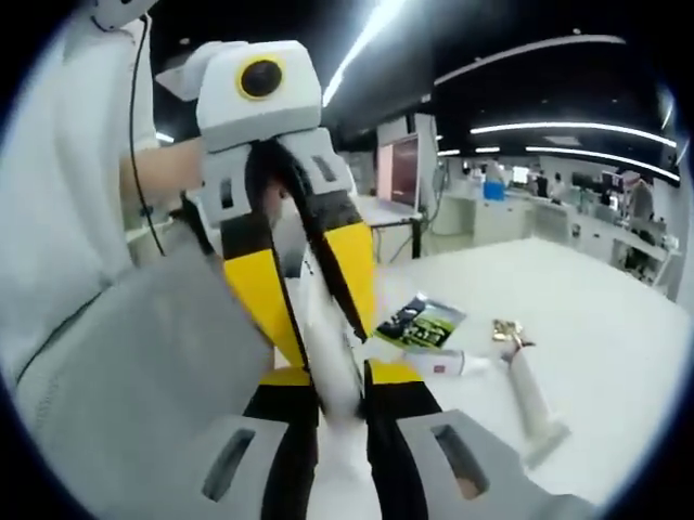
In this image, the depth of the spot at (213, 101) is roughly 9.0 centimeters.
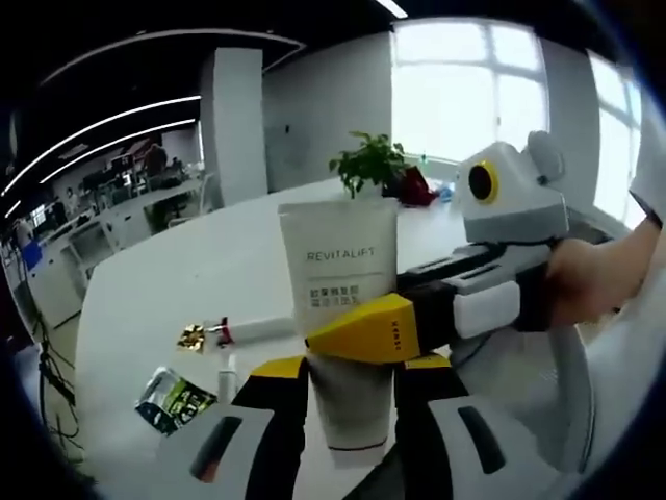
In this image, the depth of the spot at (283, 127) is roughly 315.1 centimeters.
